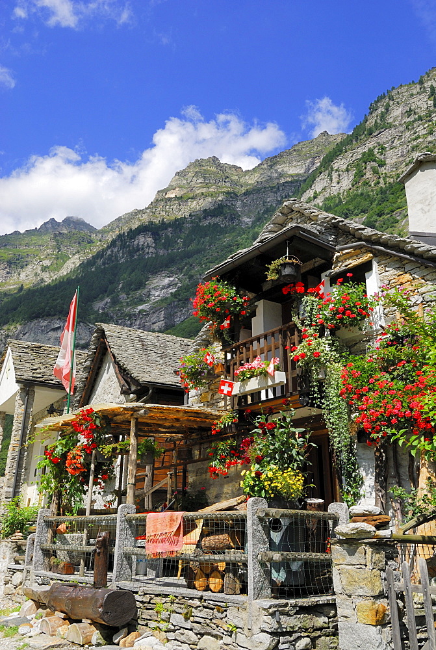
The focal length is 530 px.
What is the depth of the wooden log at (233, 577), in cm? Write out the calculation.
Endpoints: (230, 564), (230, 594)
Actual size ≈ 39.9 cm
Size in pixels = 594 - 564 = 30 px
Depth = focal length * actual size / size in pixels = 530 * 39.9 / 30 = 704.9 cm
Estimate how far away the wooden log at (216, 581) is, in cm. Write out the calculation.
Endpoints: (215, 570), (215, 592)
Actual size ≈ 30.3 cm
Size in pixels = 592 - 570 = 22 px
Depth = focal length * actual size / size in pixels = 530 * 30.3 / 22 = 730.0 cm
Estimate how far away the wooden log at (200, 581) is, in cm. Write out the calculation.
Endpoints: (200, 569), (197, 590)
Actual size ≈ 29.3 cm
Size in pixels = sqrt((200 - 197)^2 + (590 - 569)^2) = 21 px
Depth = focal length * actual size / size in pixels = 530 * 29.3 / 21 = 739.5 cm
